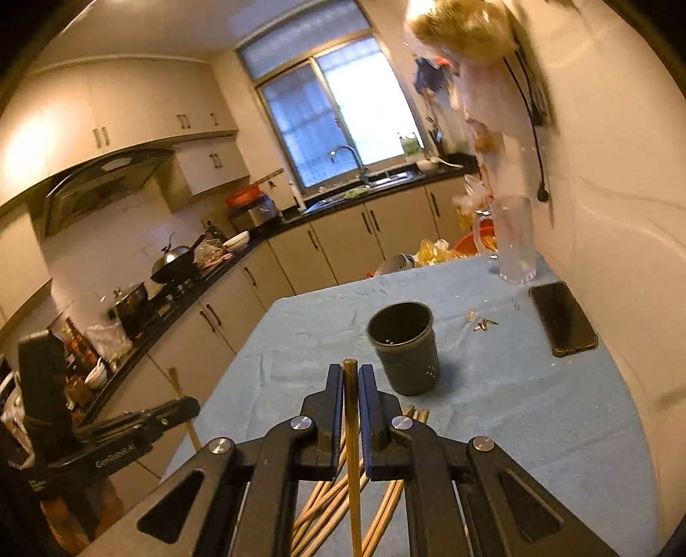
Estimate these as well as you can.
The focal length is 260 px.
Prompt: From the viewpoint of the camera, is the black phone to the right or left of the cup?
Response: right

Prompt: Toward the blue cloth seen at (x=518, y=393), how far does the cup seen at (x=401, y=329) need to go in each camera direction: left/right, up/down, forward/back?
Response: right 13.7 cm, then down 7.5 cm, then back 8.0 cm

